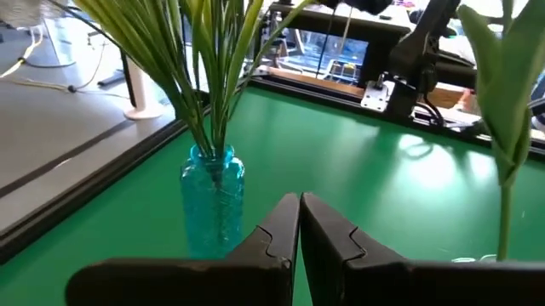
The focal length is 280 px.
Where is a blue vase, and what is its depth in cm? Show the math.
Location: (213, 175)
Endpoints: (183, 202), (242, 202)
Apparent span = 242 - 183 = 59 px
True span: about 5.0 cm
Distance from the camera = focal length * true span / apparent span = 280 * 5.0 / 59 = 23.7 cm
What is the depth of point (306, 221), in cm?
8.7
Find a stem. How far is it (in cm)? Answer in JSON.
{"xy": [506, 188], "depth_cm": 14.7}
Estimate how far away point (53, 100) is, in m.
2.303
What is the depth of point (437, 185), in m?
0.447
